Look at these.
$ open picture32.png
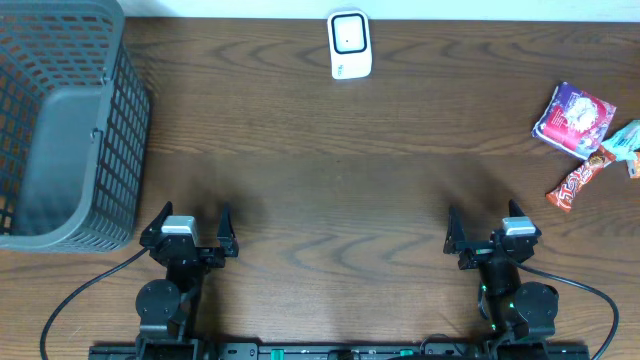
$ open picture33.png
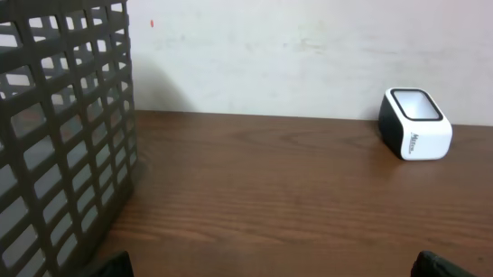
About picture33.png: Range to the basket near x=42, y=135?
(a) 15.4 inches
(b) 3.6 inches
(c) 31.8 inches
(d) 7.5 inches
d
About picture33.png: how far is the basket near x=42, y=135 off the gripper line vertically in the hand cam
up 0.2 inches
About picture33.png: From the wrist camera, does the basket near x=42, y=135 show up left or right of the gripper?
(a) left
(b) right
a
